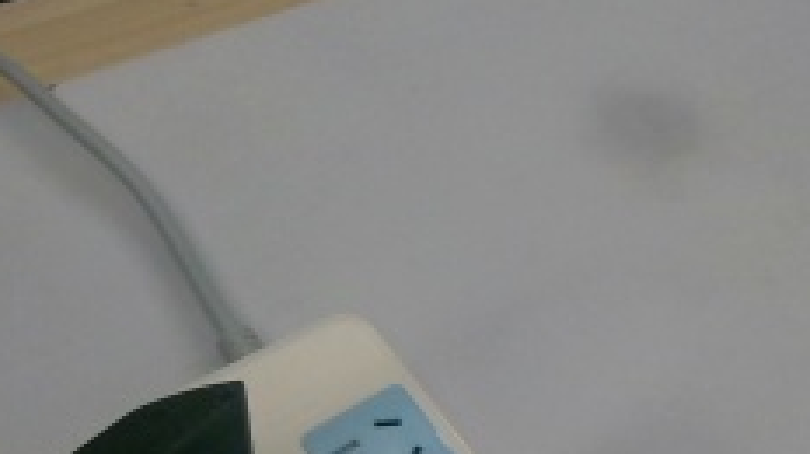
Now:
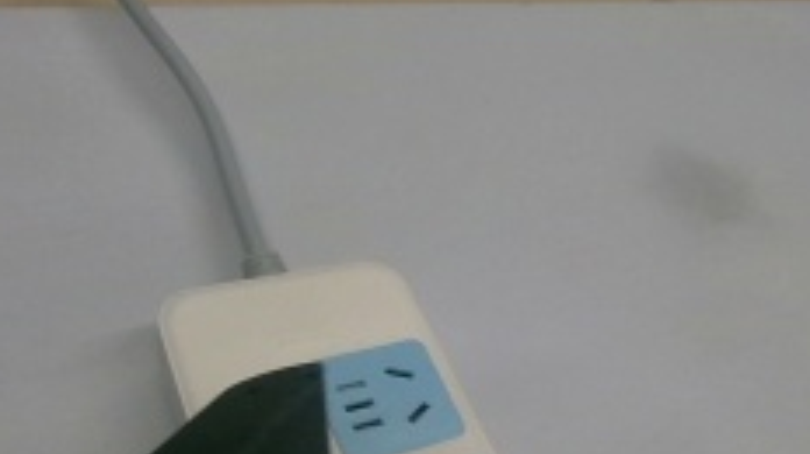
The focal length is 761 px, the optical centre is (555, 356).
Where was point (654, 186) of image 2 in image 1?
[599, 138]
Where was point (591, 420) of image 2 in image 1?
[581, 404]
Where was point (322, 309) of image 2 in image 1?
[302, 377]
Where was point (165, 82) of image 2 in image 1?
[96, 162]
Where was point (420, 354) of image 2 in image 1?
[403, 398]
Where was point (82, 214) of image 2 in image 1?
[56, 327]
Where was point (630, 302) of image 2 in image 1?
[596, 271]
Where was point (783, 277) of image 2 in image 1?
[744, 202]
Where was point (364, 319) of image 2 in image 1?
[343, 376]
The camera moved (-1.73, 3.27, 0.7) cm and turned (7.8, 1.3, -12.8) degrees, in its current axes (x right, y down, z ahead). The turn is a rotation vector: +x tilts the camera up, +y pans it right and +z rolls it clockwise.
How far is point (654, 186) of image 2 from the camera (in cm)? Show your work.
Same point in image 1: (599, 138)
Lens distortion: small
Without the rotation = (599, 138) rotated by (-7.8, -1.3, 12.8) degrees = (615, 259)
Disparity in y = 259 − 186 = 73 px
Pixels from centre = 259 − 356 = -97 px
Depth = (focal length × move down − pixels from centre × move ahead) ÷ disparity = (761 × 3.27 − (-97) × 0.7) ÷ 73 = (2488.47 − (-67.9)) ÷ 73 = 2556.37 ÷ 73 = 35.0 cm
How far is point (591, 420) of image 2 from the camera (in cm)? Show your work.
Same point in image 1: (581, 404)
Lens distortion: small
Without the rotation = (581, 404) rotated by (-7.8, -1.3, 12.8) degrees = (541, 511)
Disparity in y = 511 − 420 = 91 px
Pixels from centre = 511 − 356 = 155 px
Depth = (focal length × move down − pixels from centre × move ahead) ÷ disparity = (761 × 3.27 − 155 × 0.7) ÷ 91 = (2488.47 − 108.5) ÷ 91 = 2379.97 ÷ 91 = 26.2 cm
